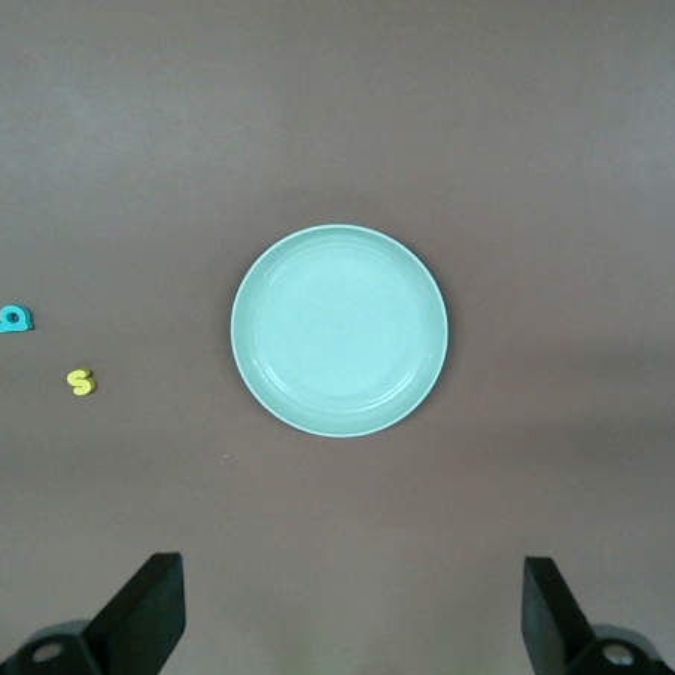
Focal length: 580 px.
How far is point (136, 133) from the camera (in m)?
0.507
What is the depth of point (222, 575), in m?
0.618
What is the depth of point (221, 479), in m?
0.590
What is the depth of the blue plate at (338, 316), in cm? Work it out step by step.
Physical size ≈ 19.8 cm
Opposite edges: (231, 331), (447, 331)
Size in pixels = 447 − 231 = 216 px
Distance = focal length × physical size / size in pixels = 580 × 19.8 / 216 = 53.2 cm
